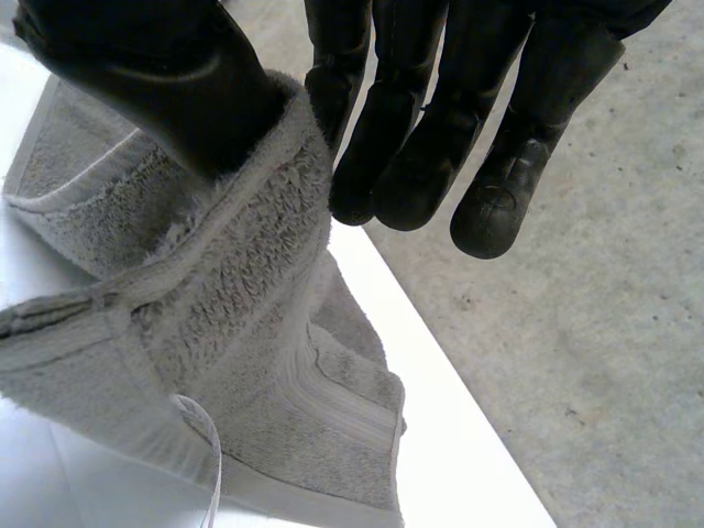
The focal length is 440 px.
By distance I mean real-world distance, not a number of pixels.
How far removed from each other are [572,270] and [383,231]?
0.953 feet

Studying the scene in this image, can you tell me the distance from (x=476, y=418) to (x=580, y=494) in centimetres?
16.3

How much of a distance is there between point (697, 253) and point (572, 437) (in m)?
0.284

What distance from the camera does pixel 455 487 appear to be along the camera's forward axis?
0.494 meters

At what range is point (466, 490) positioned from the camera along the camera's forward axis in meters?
0.506

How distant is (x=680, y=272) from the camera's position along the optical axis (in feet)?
1.734

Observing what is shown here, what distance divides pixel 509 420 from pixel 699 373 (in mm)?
239

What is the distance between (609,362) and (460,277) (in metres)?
0.226

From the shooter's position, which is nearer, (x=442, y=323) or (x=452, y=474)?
(x=452, y=474)

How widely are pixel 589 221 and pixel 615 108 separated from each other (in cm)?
15.0

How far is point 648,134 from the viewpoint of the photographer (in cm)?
54.4

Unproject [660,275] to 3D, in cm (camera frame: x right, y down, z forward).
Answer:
(39.1, 1.9, 53.8)

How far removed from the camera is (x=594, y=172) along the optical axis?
574 mm

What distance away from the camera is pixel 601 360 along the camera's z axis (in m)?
0.570

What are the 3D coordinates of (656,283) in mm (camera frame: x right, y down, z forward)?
(388, 29, 540)

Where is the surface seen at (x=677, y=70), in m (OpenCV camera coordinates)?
(0.406, -0.234, 0.530)

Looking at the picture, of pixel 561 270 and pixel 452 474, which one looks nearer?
pixel 452 474

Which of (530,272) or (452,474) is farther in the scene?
(530,272)

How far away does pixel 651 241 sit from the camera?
1.779 feet

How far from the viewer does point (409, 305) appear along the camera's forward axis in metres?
0.690

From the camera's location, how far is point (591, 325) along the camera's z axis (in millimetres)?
576
